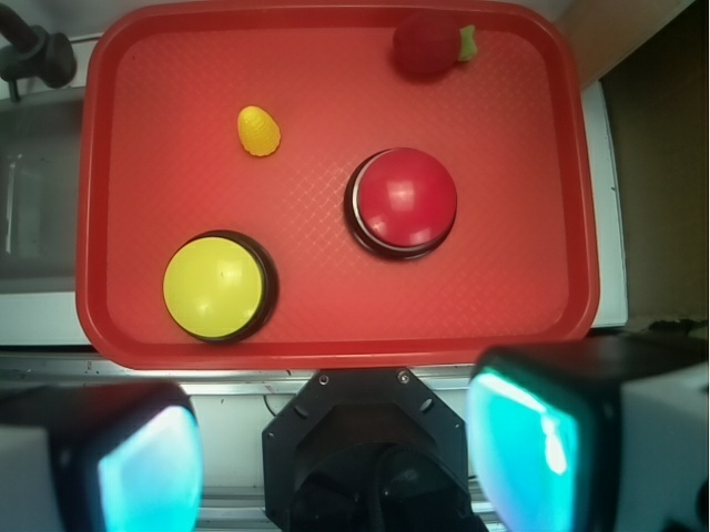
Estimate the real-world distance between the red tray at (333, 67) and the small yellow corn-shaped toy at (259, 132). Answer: They're about 95mm apart.
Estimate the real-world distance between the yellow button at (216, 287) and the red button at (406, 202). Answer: They're about 146mm apart.
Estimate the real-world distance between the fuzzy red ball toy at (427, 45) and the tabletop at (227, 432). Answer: They're about 342mm apart.
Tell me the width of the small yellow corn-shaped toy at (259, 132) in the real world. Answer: Probably around 33mm.
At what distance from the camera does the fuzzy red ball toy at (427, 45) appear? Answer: Approximately 278mm.
